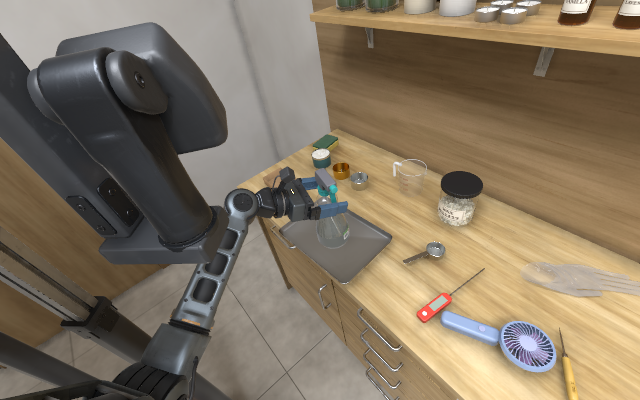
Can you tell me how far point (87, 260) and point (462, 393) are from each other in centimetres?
178.9

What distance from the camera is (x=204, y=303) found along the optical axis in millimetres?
511

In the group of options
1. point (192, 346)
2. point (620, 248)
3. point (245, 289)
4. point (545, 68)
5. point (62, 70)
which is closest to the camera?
point (62, 70)

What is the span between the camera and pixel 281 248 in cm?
123.9

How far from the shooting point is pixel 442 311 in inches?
25.52

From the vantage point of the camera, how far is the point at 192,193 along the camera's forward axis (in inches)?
9.18

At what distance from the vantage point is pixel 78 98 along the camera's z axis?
0.156 m

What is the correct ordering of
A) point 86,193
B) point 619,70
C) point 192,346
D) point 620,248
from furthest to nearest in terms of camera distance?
1. point 620,248
2. point 619,70
3. point 192,346
4. point 86,193

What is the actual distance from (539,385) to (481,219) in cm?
40.6

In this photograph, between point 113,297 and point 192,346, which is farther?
point 113,297

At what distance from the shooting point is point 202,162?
1.718m

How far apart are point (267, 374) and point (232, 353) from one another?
210 mm

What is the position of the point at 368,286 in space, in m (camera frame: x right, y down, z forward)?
(0.119, 0.212, 0.720)

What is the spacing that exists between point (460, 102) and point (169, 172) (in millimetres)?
796

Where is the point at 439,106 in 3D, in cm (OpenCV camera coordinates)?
(34.4, -26.9, 84.4)

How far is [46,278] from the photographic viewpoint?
43.9 cm

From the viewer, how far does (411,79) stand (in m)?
0.869

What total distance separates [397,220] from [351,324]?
413mm

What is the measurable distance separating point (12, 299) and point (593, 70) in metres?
2.276

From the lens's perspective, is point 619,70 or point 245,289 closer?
point 619,70

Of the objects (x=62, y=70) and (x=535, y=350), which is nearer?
(x=62, y=70)

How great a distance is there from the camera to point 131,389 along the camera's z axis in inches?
14.79

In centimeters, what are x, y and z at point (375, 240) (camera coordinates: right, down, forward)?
(15.5, 11.3, 81.8)
